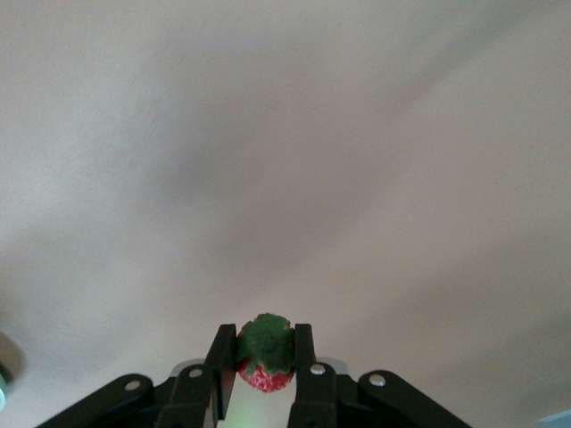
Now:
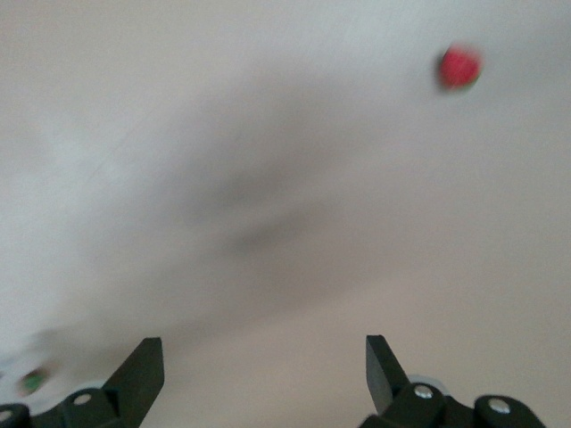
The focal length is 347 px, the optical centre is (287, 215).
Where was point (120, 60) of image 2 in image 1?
out of view
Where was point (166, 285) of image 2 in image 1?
[289, 93]
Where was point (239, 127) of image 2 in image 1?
out of view
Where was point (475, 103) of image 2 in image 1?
out of view
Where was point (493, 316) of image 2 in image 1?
out of view
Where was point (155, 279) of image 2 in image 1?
[271, 88]
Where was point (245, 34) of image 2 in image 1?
out of view
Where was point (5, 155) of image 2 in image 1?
out of view
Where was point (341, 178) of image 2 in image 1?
out of view
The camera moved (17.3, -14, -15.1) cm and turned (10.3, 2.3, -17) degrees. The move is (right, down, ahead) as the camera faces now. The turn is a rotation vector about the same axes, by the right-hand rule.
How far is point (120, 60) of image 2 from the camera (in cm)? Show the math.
Same point in image 1: out of view, so can't triangulate
Depth ≈ 34.4 cm
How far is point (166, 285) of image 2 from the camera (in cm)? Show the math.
Same point in image 1: (289, 93)
Lens distortion: small
With the camera's turn undone = (289, 93) rotated by (-10.3, -2.3, 17) degrees = (300, 162)
Disparity in x = 300 - 166 = 134 px
Pixels from centre = 300 - 287 = 13 px
Depth = (focal length * move right - pixels from centre * move ahead) / disparity = (347 * 17.3 - 13 * (-15.1)) / 134 = (6003.1 - (-196.3)) / 134 = 6199.4 / 134 = 46.3 cm
